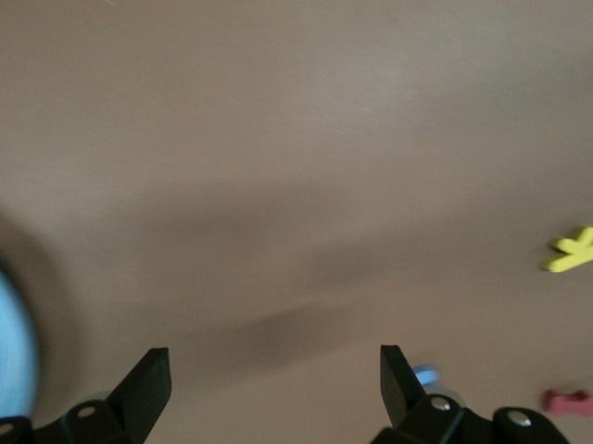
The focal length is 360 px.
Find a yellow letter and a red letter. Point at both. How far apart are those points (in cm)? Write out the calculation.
Yellow letter: at (572, 251), depth ~ 23.4 cm
Red letter: at (567, 400), depth ~ 25.5 cm
Gap in the image plane ~ 11.0 cm
Depth gap = 25.5 - 23.4 = 2.1 cm
Distance = sqrt(gap in the image plane**2 + depth gap**2) = sqrt(11.0**2 + 2.1**2) = 11.2 cm
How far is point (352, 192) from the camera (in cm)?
22.8
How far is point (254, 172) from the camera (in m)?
0.223
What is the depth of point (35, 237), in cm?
22.4
